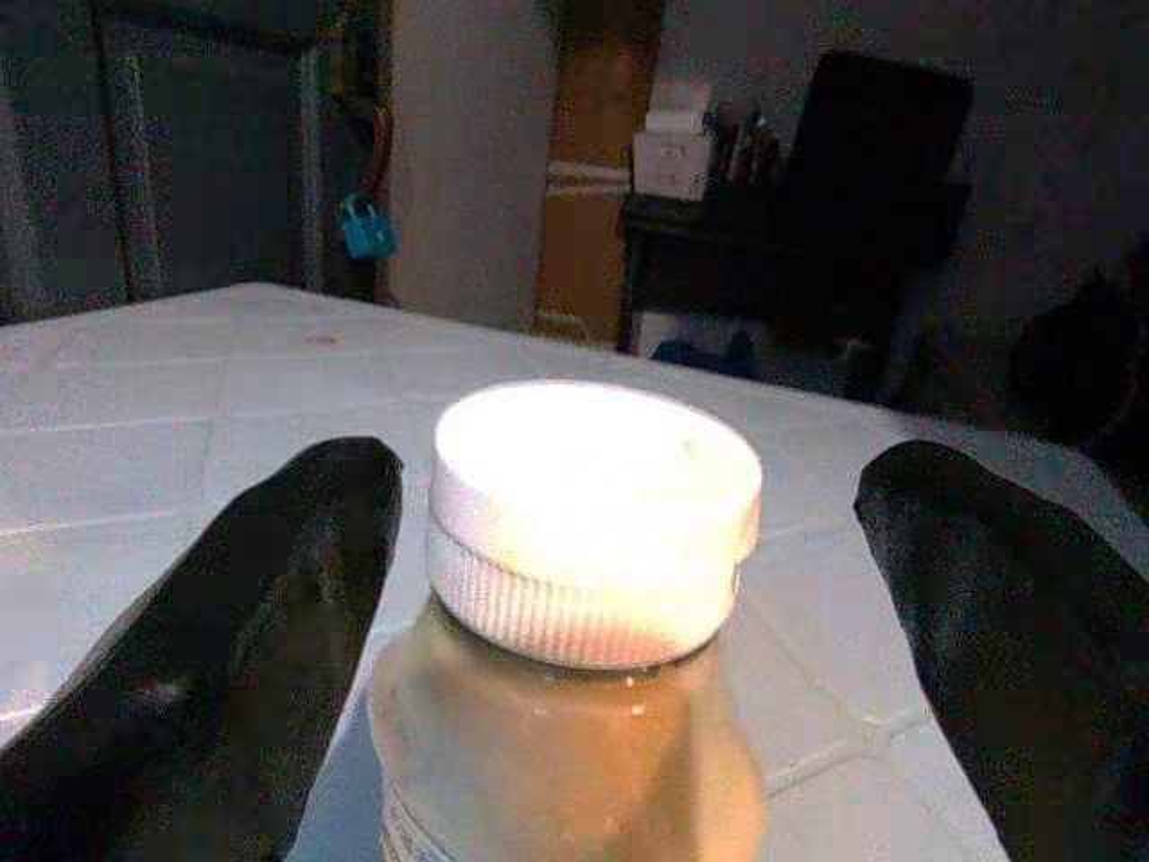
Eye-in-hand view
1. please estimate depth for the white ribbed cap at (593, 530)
3.0 inches
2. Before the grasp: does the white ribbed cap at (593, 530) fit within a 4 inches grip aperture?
Yes
